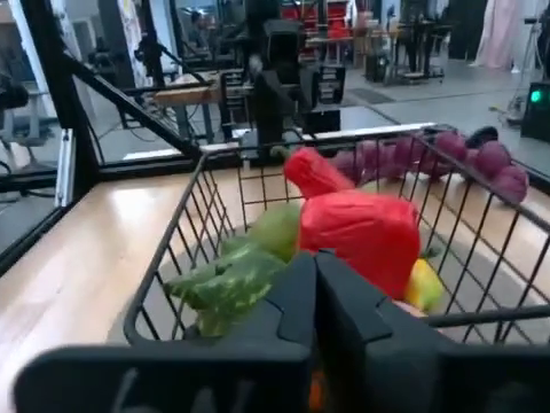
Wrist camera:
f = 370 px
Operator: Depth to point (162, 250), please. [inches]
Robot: Roughly 9 in.
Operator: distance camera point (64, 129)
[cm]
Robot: Roughly 67 cm.
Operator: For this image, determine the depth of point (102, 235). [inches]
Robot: Roughly 20 in.
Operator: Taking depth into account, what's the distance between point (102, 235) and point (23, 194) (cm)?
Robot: Roughly 32 cm.
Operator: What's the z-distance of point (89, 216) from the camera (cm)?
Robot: Roughly 58 cm.
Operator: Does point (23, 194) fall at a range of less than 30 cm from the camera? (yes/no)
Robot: No.
